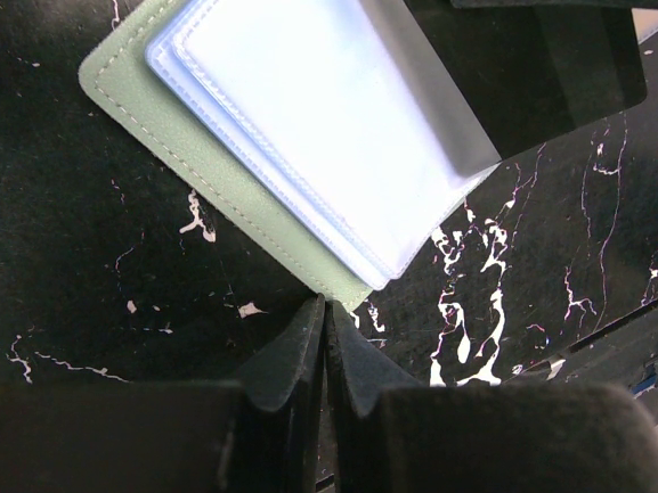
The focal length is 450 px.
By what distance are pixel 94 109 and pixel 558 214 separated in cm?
16.6

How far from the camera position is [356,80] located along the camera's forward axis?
11.9 centimetres

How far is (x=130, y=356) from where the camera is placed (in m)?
0.13

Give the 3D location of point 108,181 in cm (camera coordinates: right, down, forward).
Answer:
(-5.4, -1.6, 10.9)

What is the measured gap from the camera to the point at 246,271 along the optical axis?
134 mm

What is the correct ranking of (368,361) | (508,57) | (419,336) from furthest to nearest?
(419,336) → (508,57) → (368,361)

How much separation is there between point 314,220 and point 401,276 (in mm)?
45

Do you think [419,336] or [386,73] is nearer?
[386,73]

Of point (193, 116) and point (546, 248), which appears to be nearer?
point (193, 116)

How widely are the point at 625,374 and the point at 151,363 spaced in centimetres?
26.8

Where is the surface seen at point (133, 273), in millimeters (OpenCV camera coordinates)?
(-53, 7, 121)

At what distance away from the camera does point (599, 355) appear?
242mm

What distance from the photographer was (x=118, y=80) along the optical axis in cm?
10.0

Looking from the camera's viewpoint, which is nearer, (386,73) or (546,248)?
(386,73)

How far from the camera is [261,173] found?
120 mm

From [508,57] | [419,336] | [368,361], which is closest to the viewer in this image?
[368,361]

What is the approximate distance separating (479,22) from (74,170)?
0.343 feet

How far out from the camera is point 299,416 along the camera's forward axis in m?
0.07

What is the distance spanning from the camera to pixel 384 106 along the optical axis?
0.12 meters

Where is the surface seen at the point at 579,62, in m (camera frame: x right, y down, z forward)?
(0.066, -0.049, 0.118)

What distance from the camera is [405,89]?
0.408ft

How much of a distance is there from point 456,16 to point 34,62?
97mm
